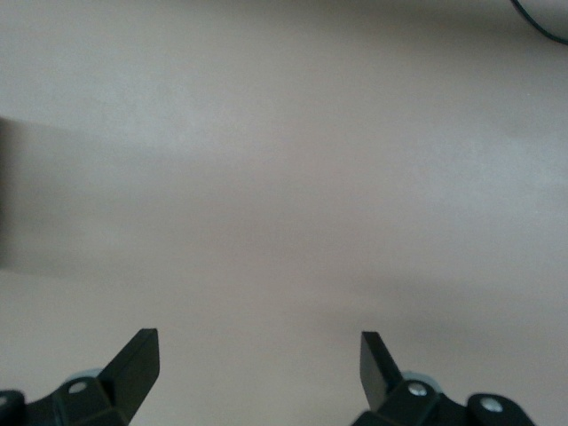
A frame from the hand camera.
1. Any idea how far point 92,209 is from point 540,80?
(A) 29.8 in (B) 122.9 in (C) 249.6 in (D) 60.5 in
A
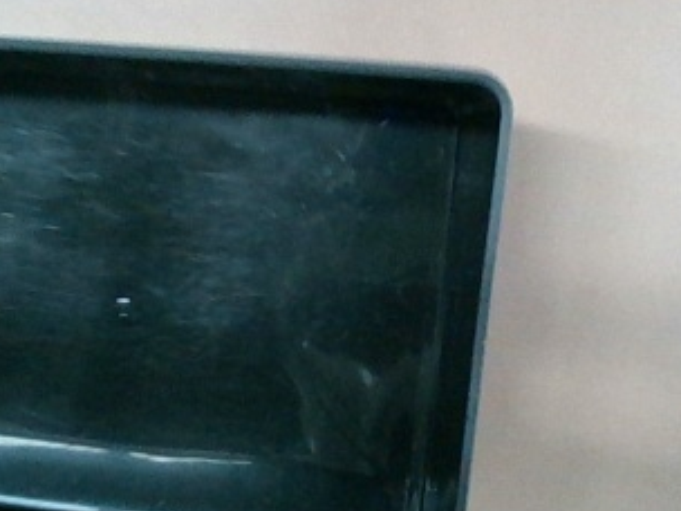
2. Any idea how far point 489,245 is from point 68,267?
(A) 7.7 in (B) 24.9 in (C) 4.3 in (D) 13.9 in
A
